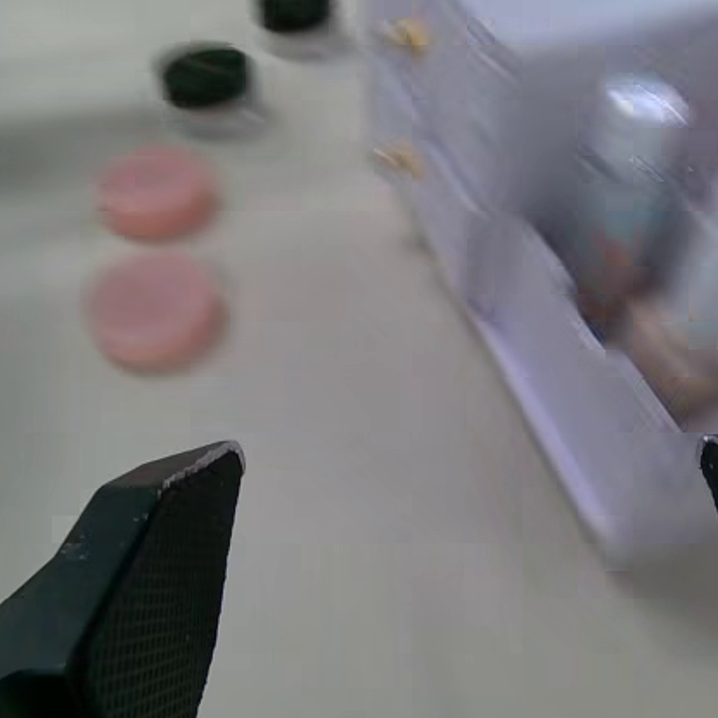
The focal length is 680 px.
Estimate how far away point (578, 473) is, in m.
0.239
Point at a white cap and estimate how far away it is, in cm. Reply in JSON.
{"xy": [641, 115], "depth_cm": 19.8}
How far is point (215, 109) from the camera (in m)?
0.370
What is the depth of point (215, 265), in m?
0.318
